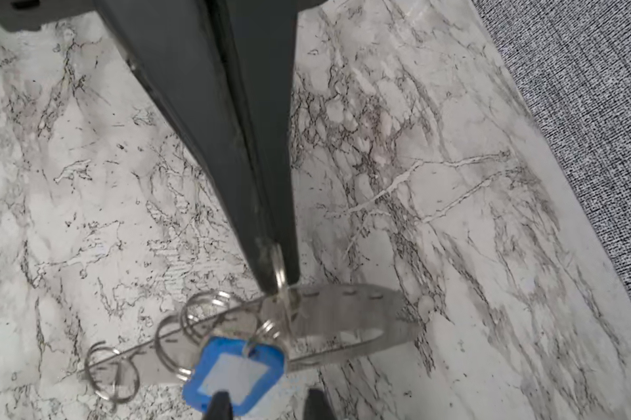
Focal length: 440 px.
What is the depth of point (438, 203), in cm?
47.9
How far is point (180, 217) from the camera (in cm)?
36.3
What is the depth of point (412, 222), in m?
0.45
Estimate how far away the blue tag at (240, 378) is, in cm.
12.5
